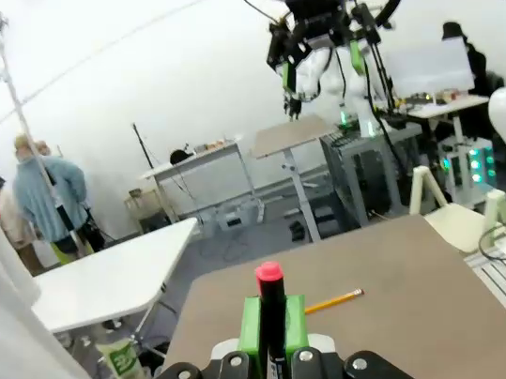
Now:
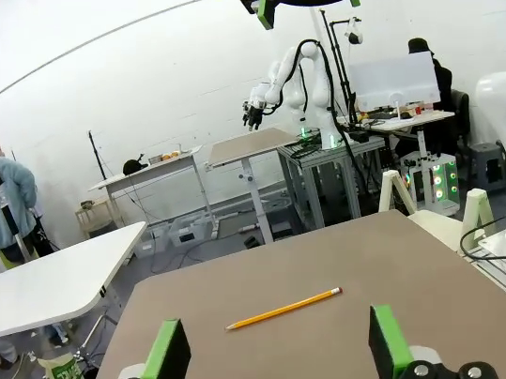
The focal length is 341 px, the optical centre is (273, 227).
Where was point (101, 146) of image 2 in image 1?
[146, 136]
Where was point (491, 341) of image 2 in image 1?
[475, 343]
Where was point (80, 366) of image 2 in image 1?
[135, 349]
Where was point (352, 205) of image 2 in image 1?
[391, 191]
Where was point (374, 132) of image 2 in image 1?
[411, 118]
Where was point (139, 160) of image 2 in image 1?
[185, 150]
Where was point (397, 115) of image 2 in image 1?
[433, 101]
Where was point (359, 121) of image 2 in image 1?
[396, 106]
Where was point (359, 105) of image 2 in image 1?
[396, 90]
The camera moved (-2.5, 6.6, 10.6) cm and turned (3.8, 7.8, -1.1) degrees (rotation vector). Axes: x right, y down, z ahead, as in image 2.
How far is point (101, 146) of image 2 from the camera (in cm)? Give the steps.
Match in image 1: (146, 136)
Lens distortion: too large to triangulate
Estimated depth ≈ 380.8 cm
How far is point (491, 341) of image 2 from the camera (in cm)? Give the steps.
Match in image 1: (475, 343)
Lens distortion: too large to triangulate
Estimated depth ≈ 32.4 cm
